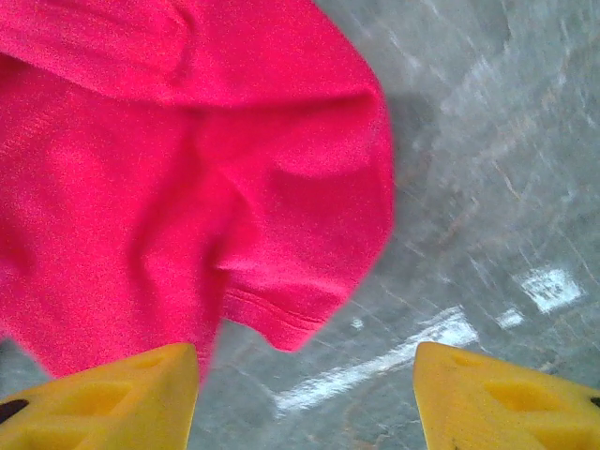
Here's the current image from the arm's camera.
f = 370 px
Could you tell me how far apart the sleeve cuff seen at (x=272, y=319) and the spot at (x=133, y=232) really are? (in centimeters) Return JSON. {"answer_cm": 6.4}
Tell me how far into the scene the spot at (x=24, y=37) sits, measured from the camera. (in centimeters) Return JSON. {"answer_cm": 12.3}
Give me the depth of the sleeve cuff seen at (x=272, y=319). (in centimeters) Return JSON. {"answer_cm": 15.1}
Determine whether the spot at (x=109, y=105) is located at a distance greater than 5 centimetres from the camera. Return JSON. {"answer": true}
Can you tell if the spot at (x=133, y=232) is more than 20 centimetres away from the camera? Return JSON. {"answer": false}
